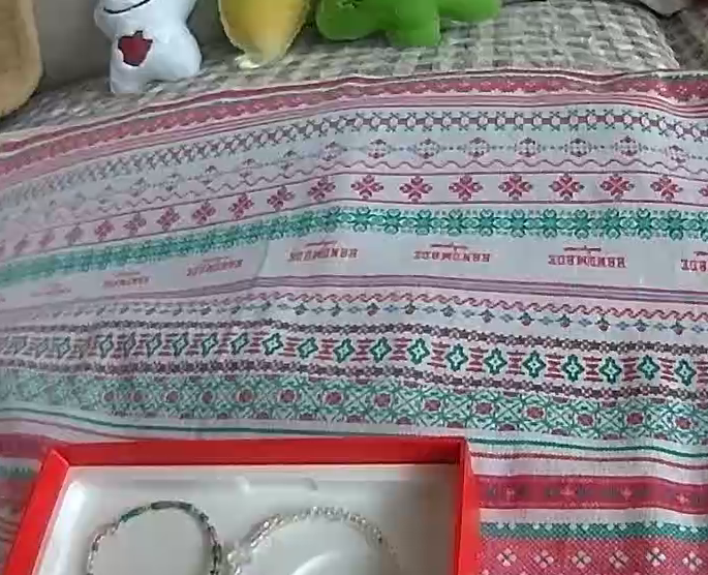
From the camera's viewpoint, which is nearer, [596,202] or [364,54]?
[596,202]

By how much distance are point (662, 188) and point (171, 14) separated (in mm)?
507

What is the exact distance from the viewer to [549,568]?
0.216 meters

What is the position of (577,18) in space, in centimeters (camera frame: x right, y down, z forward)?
(21.7, -28.6, 58.6)

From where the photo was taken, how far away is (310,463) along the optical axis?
0.736 ft

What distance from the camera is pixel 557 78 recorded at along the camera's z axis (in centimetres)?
40.6

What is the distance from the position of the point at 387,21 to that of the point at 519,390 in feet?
1.356

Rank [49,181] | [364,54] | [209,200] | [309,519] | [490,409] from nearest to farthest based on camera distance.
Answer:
[309,519]
[490,409]
[209,200]
[49,181]
[364,54]

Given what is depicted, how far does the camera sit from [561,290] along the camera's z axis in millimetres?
314

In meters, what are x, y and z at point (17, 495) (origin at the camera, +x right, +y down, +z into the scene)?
(-0.183, 0.102, 0.296)

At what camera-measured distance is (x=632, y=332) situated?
287 millimetres

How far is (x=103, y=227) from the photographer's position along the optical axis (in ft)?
1.459

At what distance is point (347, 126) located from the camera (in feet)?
1.346

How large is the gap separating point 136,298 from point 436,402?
0.680 feet

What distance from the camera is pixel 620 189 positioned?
1.089 feet

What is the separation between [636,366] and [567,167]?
13.4 centimetres

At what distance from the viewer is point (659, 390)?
0.255 m

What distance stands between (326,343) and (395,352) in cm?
3.6

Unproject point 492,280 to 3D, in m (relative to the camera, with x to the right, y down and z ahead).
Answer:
(0.071, -0.005, 0.326)

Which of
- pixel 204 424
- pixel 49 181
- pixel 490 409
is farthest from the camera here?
pixel 49 181

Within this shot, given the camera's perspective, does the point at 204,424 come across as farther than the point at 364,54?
No

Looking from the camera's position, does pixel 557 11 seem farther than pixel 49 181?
Yes
